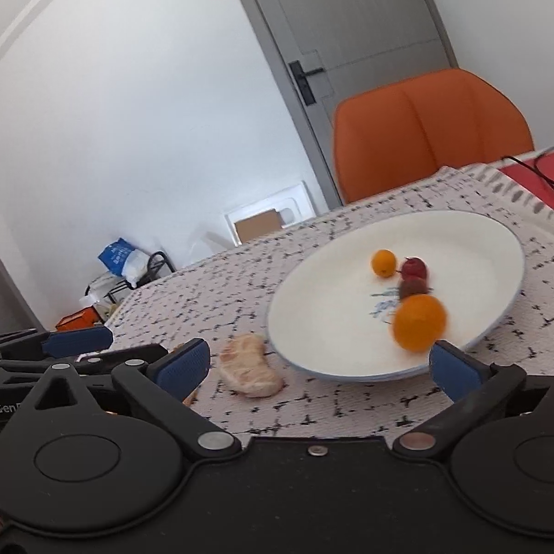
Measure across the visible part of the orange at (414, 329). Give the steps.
Real size ≈ 3.8 cm
Opposite edges: (403, 348), (434, 297)
Size in pixels = √((434 - 403)² + (348 - 297)²) = 60 px
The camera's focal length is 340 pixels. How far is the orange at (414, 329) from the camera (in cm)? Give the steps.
Distance = focal length × real size / size in pixels = 340 × 3.8 / 60 = 21.5 cm
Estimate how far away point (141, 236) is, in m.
1.902
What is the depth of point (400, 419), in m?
0.185
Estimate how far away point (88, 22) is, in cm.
128.9
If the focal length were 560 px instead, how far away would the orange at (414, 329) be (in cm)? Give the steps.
Distance = focal length × real size / size in pixels = 560 × 3.8 / 60 = 35.5 cm
